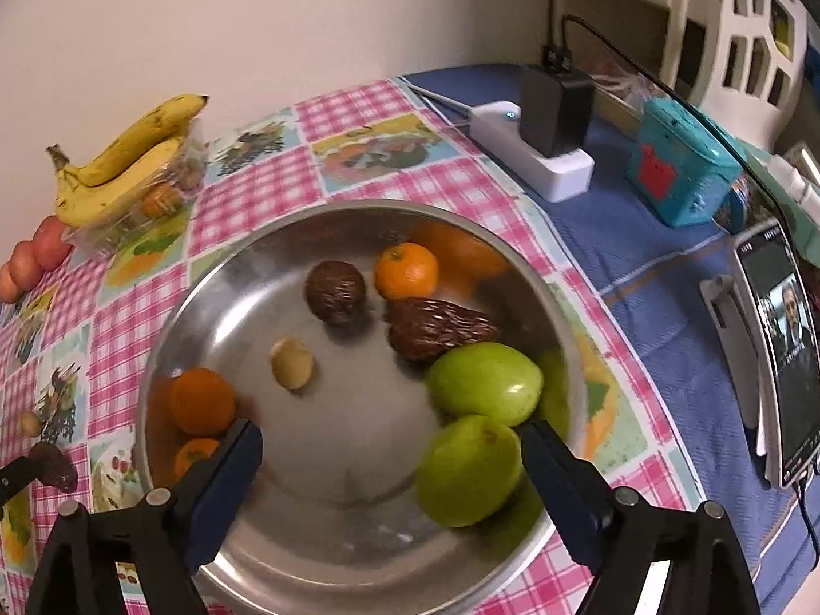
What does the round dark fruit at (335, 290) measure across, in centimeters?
3.6

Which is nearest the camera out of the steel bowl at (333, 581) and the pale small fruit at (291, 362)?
steel bowl

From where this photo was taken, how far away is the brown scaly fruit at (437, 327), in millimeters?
168

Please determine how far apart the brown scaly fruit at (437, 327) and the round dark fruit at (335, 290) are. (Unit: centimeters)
5.9

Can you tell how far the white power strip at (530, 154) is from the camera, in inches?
8.9

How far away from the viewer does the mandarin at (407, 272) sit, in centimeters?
18.3

